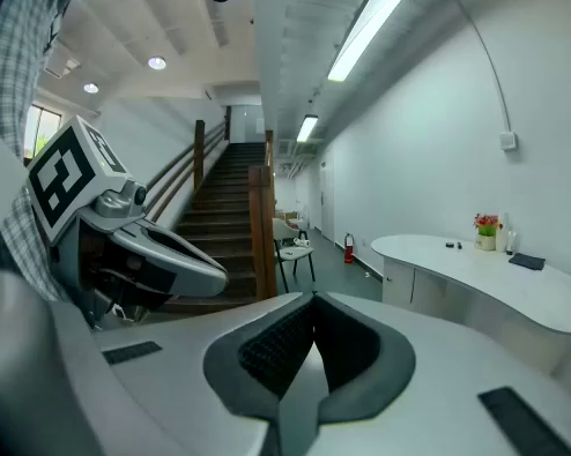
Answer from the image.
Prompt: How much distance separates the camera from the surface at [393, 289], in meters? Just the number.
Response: 0.834

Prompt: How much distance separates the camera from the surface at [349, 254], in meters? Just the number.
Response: 2.583

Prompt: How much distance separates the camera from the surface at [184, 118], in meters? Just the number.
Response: 2.580

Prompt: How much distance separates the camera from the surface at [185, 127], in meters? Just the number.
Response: 2.675

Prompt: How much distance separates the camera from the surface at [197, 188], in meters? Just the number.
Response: 3.074

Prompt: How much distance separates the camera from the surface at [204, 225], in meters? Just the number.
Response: 2.325

